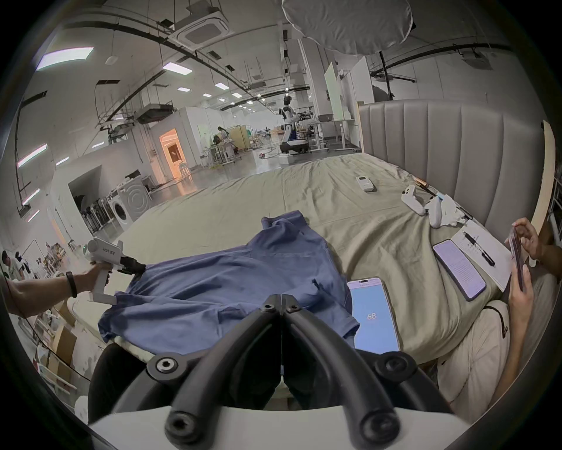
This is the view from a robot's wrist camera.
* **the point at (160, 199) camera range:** 401.2 cm.
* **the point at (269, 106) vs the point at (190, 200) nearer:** The point at (190, 200).
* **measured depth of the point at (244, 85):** 552.7 cm.
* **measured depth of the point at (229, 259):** 41.6 cm.
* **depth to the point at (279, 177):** 90.8 cm.
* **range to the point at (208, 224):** 62.2 cm.
